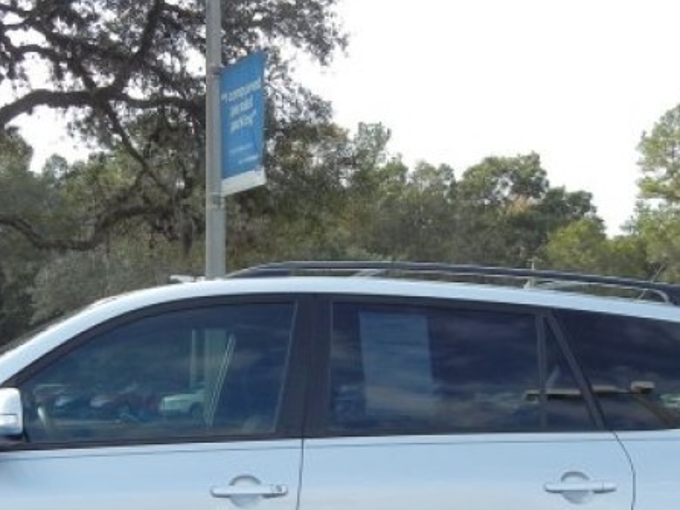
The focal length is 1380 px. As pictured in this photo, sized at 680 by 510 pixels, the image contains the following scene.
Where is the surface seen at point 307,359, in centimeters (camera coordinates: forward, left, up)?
(471, 11, -36)

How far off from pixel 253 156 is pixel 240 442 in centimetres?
736

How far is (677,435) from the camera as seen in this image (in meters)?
4.85

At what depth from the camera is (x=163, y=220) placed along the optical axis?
23.3 m

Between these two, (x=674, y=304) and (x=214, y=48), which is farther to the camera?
(x=214, y=48)

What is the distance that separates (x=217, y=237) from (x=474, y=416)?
7.24 metres

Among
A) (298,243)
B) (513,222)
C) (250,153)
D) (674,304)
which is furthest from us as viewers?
(513,222)

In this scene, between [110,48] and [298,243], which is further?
[298,243]

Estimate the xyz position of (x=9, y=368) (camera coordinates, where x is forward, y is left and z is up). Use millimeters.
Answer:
(4526, 1103, -380)

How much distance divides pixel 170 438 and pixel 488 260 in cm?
4406

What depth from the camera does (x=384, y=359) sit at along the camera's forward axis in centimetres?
477

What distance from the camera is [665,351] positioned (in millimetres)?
5041

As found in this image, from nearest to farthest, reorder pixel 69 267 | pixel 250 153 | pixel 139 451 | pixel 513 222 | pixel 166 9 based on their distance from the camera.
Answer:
pixel 139 451 → pixel 250 153 → pixel 166 9 → pixel 69 267 → pixel 513 222

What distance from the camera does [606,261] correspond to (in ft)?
195

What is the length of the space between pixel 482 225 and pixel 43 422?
46.5 m

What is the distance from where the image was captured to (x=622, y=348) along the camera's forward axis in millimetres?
5009

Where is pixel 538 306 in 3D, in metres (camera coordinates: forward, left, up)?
(5.01, -0.70, -0.18)

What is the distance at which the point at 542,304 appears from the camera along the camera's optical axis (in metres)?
5.02

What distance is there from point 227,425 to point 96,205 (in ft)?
67.6

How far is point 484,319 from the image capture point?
194 inches

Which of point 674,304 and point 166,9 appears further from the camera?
point 166,9

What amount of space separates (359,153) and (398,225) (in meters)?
23.9

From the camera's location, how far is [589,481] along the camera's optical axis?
15.3 feet
